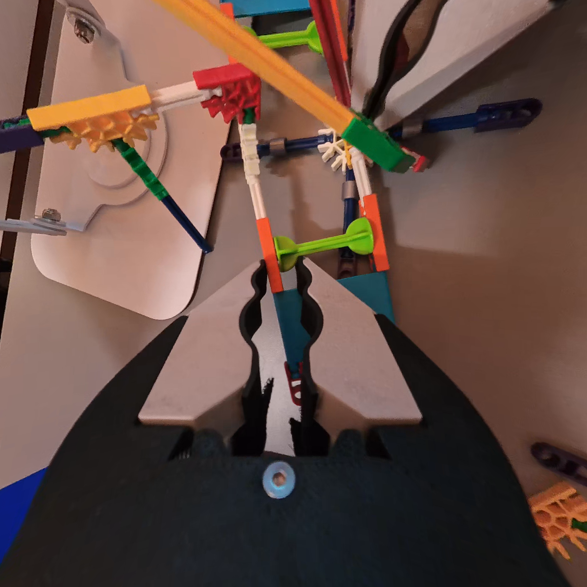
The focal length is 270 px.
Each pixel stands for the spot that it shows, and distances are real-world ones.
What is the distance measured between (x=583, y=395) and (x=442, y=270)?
8.1cm

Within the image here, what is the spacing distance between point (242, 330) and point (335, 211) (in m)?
0.100

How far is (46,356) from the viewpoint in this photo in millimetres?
229

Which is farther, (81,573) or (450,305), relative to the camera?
(450,305)

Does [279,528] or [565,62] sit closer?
[279,528]

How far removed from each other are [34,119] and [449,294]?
18.2cm

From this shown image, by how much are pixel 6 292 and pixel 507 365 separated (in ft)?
1.302

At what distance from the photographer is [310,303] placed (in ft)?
0.334

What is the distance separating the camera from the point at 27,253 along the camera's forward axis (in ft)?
0.755

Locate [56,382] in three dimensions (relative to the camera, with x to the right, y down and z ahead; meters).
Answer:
(-0.205, 0.076, 0.227)

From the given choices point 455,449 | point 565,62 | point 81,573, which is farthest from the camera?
point 565,62

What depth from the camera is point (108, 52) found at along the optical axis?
0.187 meters

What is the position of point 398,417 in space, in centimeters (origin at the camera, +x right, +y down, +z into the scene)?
(2.4, 2.9, 6.5)

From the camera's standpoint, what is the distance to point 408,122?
13.7 cm

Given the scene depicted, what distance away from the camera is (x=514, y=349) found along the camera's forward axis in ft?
0.451

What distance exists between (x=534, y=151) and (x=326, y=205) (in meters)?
0.098

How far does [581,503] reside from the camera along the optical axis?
12.8 cm

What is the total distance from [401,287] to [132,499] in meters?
0.140

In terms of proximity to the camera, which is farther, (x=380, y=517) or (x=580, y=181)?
(x=580, y=181)

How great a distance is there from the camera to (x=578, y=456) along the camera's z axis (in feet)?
0.435

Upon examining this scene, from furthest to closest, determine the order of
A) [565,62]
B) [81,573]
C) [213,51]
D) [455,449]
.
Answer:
[213,51] > [565,62] > [455,449] > [81,573]

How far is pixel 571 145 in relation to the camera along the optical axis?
0.128 m

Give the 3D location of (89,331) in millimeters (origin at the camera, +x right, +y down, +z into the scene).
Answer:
(-165, 30, 214)
